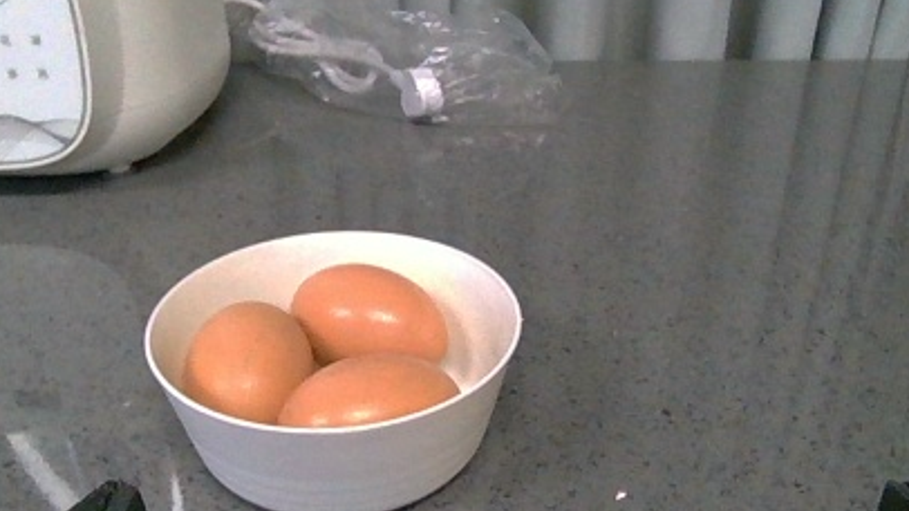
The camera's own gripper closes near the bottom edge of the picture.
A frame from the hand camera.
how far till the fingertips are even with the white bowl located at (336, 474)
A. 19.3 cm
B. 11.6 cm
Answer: B. 11.6 cm
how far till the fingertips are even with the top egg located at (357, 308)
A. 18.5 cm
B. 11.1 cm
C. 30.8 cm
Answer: A. 18.5 cm
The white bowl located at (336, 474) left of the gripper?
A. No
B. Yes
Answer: B. Yes
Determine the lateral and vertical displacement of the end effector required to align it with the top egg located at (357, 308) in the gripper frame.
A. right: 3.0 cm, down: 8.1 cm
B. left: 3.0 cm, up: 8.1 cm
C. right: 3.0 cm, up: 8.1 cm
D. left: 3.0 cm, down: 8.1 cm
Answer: D. left: 3.0 cm, down: 8.1 cm
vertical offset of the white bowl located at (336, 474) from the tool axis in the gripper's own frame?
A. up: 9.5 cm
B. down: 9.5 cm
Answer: B. down: 9.5 cm
